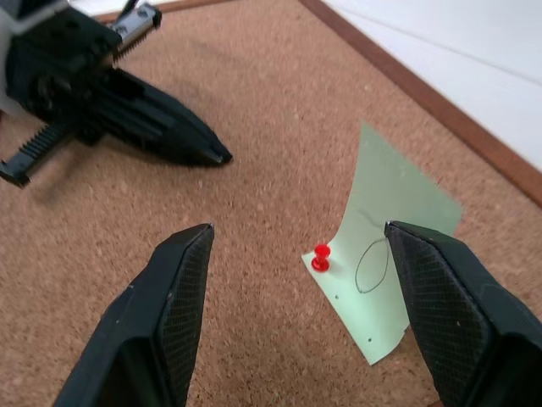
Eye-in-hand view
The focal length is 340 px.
**Which one is closer up, the spot at (279, 89) or the spot at (37, 358)?**
Comparing the spot at (279, 89) with the spot at (37, 358), the nearer to the camera is the spot at (37, 358).

**how much behind the spot at (355, 253) is the spot at (456, 181)
(Unit: inches)**
The spot at (456, 181) is more remote from the camera than the spot at (355, 253) by 1.0 inches.

**nearer the camera? the spot at (389, 362) or the spot at (213, 199)**
Comparing the spot at (389, 362) with the spot at (213, 199), the nearer to the camera is the spot at (389, 362).

**What's the depth to the red pushpin @ (321, 255)? (Unit: inches)**
Relative to the camera, the red pushpin @ (321, 255) sits at a depth of 5.4 inches.

**how far away is the spot at (303, 328) from the camera in this shot
(Unit: inches)**
From where the picture was taken, the spot at (303, 328) is about 5.1 inches away.

